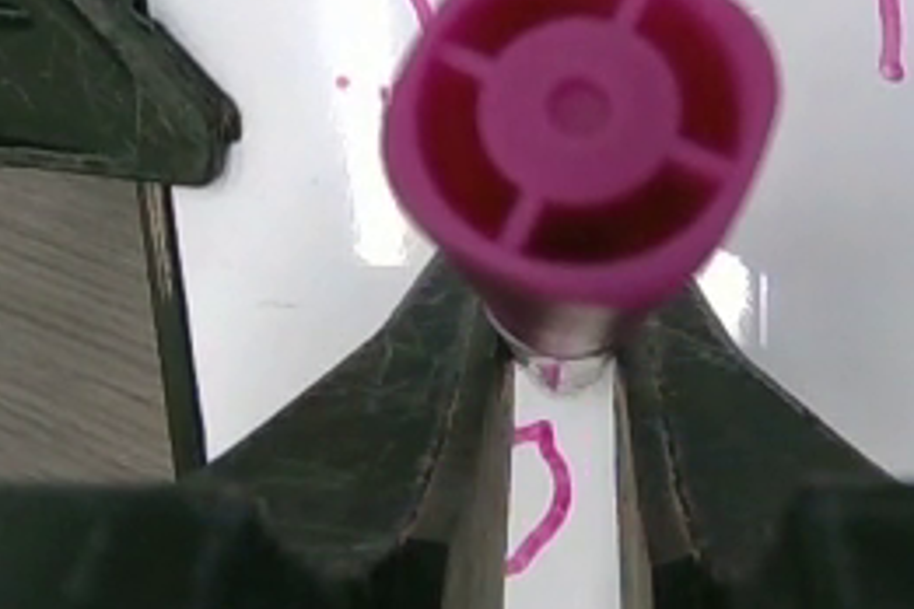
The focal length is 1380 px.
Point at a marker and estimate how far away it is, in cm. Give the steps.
Pixel: (579, 106)
Edges: (416, 39), (732, 227)
Size in pixels = √((732 - 416)² + (227 - 39)²) = 368 px
Real size ≈ 1.6 cm
Distance from the camera = focal length · real size / size in pixels = 1380 · 1.6 / 368 = 6.0 cm
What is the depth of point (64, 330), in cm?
32.5
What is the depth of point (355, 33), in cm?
20.2
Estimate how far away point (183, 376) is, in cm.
22.2
